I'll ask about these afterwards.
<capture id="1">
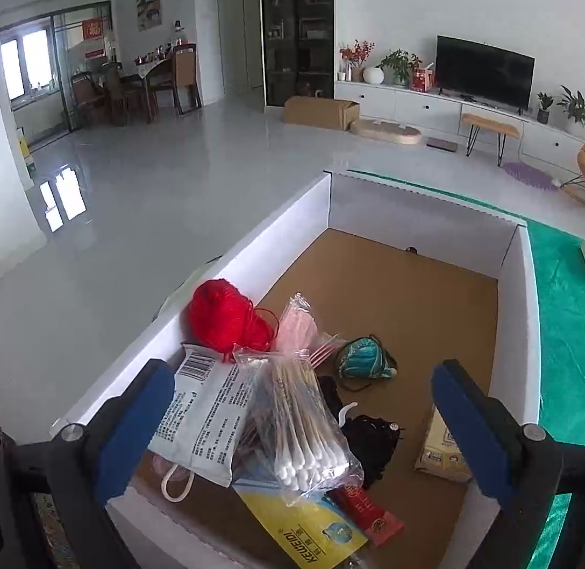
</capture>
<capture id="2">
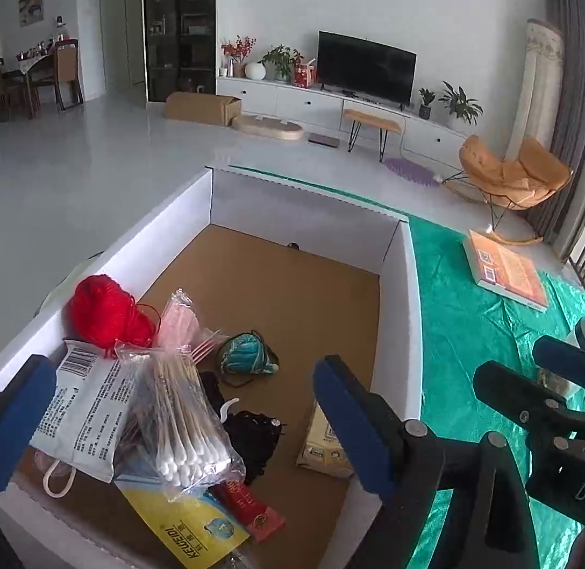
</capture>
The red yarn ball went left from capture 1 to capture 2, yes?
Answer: yes
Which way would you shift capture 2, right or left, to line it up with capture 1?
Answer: right
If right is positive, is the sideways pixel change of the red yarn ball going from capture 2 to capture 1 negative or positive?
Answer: positive
